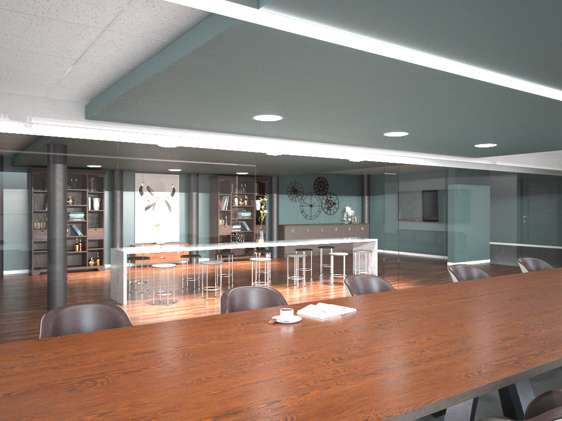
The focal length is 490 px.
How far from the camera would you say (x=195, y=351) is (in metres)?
1.89

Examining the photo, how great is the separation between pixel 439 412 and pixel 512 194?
6309mm

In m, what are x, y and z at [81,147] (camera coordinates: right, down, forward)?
(-1.78, -0.56, 4.35)

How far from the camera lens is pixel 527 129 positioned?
472 centimetres

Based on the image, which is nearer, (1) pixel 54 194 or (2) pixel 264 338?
(2) pixel 264 338

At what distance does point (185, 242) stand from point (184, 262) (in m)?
0.20

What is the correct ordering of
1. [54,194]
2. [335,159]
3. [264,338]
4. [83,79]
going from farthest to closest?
[335,159] > [54,194] > [83,79] > [264,338]

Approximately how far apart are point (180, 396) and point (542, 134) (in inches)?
192

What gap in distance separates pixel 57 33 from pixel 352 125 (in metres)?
2.68

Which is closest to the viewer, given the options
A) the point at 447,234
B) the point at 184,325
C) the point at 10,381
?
the point at 10,381

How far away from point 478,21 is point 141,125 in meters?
3.33

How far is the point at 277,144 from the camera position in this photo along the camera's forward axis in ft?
18.0

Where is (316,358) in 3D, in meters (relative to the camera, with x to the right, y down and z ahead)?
(0.13, 0.55, 1.79)

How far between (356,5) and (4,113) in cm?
327

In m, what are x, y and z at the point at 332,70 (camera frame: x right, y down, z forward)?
(0.29, -0.78, 2.73)

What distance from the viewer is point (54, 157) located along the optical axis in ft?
13.9

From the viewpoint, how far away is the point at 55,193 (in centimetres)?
424

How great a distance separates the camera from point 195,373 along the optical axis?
1.63 metres

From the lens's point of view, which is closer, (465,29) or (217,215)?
(465,29)

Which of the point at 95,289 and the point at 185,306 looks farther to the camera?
the point at 185,306

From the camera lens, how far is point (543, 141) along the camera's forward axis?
18.4ft

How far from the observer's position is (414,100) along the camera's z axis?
3.48 meters

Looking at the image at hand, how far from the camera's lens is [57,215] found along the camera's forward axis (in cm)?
425
